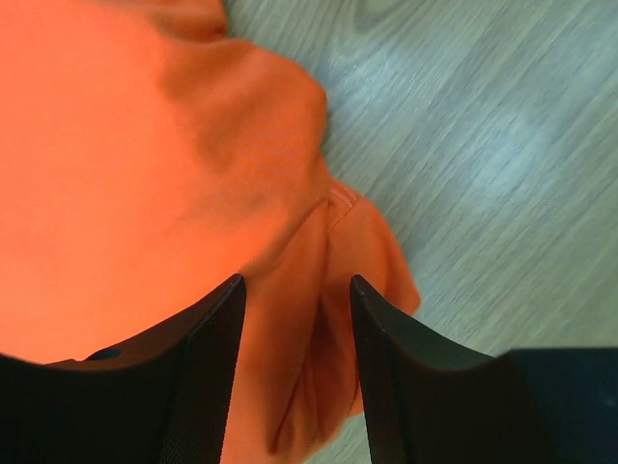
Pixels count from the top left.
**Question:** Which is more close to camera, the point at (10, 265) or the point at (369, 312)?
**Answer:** the point at (369, 312)

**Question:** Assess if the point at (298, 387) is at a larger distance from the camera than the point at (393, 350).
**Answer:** yep

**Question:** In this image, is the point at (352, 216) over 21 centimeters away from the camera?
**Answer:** nope

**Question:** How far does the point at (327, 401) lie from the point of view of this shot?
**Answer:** 14.9 centimeters

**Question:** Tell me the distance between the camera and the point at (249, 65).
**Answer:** 13.1 centimeters

